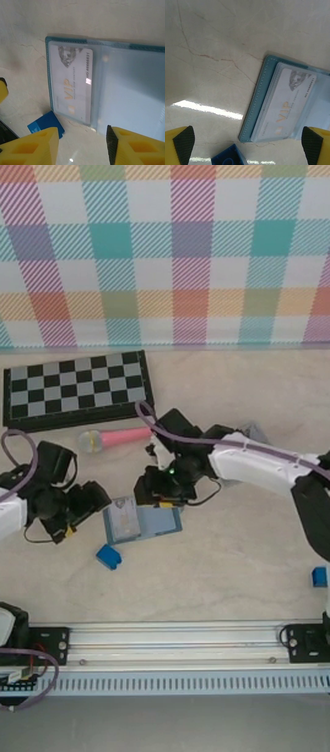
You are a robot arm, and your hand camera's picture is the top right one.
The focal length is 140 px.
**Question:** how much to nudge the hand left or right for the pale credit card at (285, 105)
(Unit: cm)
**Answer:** 4.2 cm to the right

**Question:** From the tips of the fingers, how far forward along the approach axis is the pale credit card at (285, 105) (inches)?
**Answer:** approx. 2.2 in

